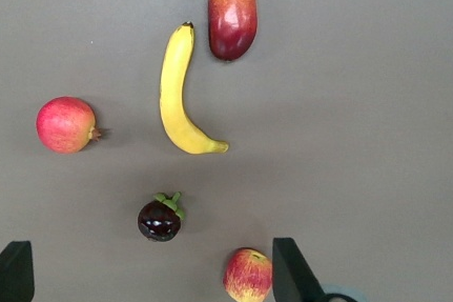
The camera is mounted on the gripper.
Would the dark purple fruit at (160, 217) remain out of reach after the fingertips travel 180 millimetres straight toward it? (Y/N)
=> Y
Which sideways direction, as seen in the image, moves the gripper away from the banana at (183, 133)?
=> left
On screen, must the dark purple fruit at (160, 217) move down or up to reach the banana at (183, 133)?
=> up
